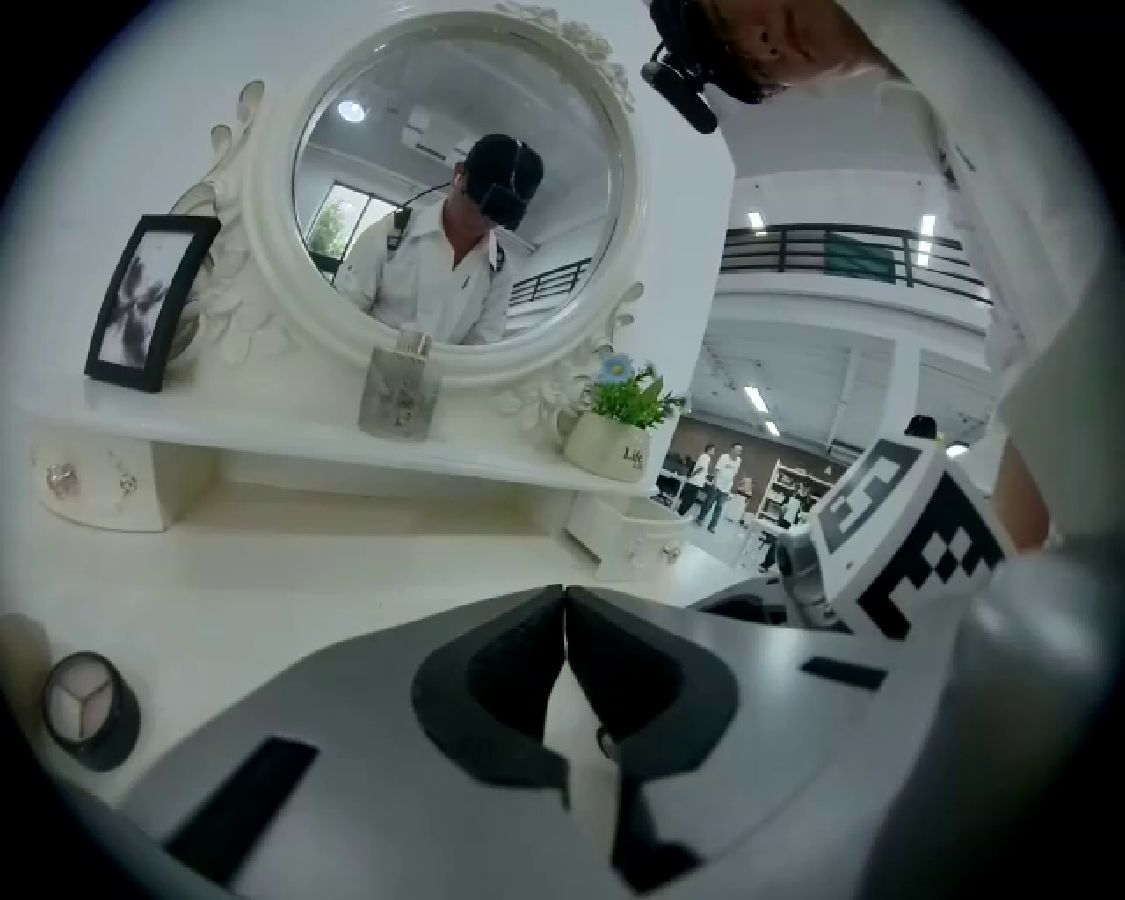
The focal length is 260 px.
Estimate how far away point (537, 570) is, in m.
0.256
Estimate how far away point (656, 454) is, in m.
0.696
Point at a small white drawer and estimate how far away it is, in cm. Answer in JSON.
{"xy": [635, 535], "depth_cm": 26.6}
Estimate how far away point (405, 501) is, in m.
0.290
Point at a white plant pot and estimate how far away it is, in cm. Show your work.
Location: (607, 449)
Endpoints: (571, 435), (647, 461)
Apparent size = √((647 − 571)² + (461 − 435)²) = 80 px
True size ≈ 11.6 cm
Distance from the camera = focal length × true size ÷ apparent size = 260 × 11.6 ÷ 80 = 37.7 cm
